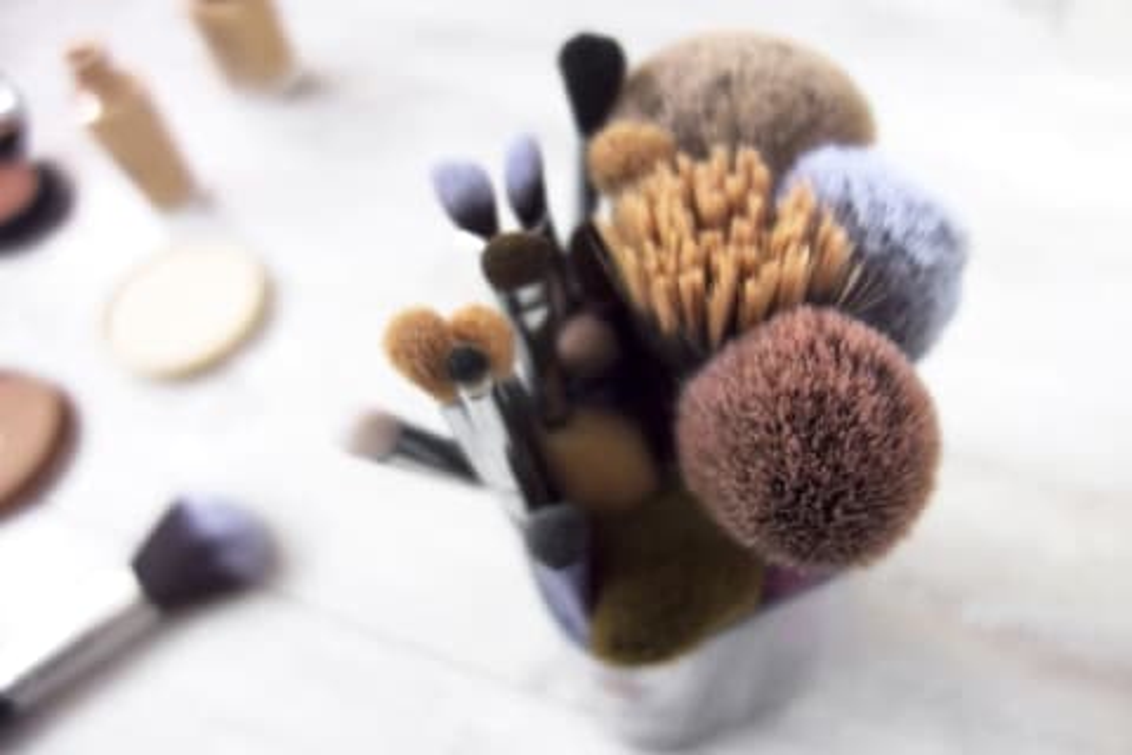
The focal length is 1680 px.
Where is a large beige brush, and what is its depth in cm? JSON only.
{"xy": [718, 248], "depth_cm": 31.6}
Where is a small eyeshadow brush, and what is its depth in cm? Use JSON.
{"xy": [531, 312], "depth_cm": 34.5}
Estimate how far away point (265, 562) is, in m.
0.445
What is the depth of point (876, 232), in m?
0.328
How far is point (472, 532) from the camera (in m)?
0.449
